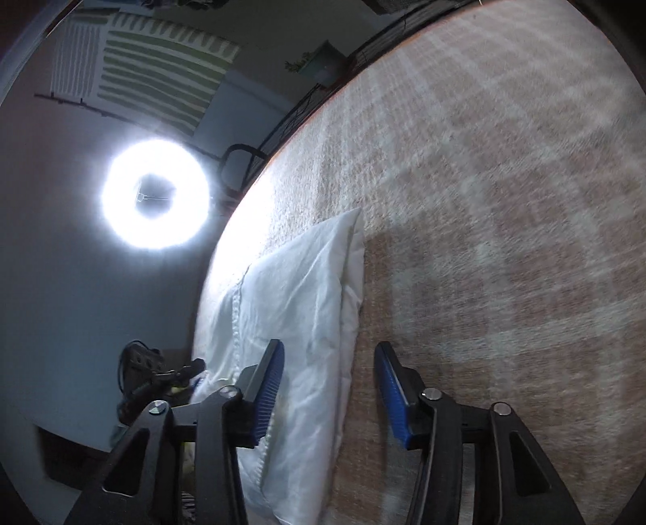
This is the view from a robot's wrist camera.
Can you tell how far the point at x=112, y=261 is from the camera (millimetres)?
The point at x=112, y=261 sits about 1089 mm away.
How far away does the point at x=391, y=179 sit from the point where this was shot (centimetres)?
Somewhere near 14.7 cm.
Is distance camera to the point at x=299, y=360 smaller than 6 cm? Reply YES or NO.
NO.
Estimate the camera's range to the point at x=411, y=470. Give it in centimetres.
The point at x=411, y=470 sits about 8.0 cm away.
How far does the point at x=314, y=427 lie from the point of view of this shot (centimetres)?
The camera is 11.5 cm from the point at x=314, y=427.
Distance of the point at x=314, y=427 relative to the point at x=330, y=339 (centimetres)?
Roughly 5.0 cm.
